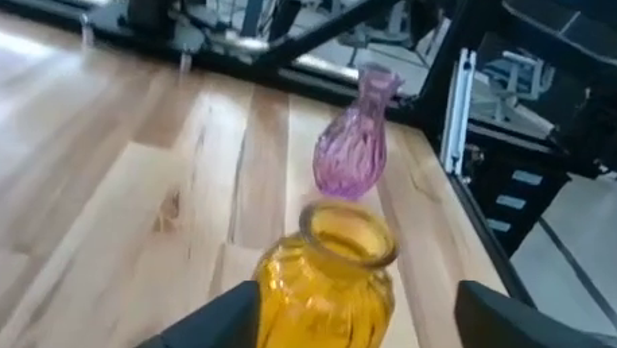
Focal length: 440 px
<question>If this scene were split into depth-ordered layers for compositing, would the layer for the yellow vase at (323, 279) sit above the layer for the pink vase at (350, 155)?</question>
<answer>yes</answer>
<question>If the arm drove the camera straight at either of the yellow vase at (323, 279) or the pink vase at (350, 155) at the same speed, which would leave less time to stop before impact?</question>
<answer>the yellow vase</answer>
